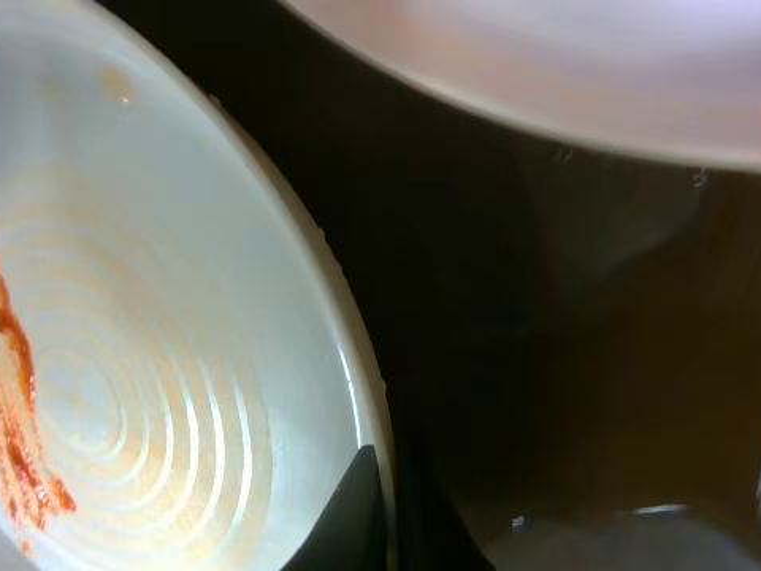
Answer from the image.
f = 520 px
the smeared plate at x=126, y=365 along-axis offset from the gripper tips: 4 centimeters
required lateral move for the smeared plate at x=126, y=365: Left
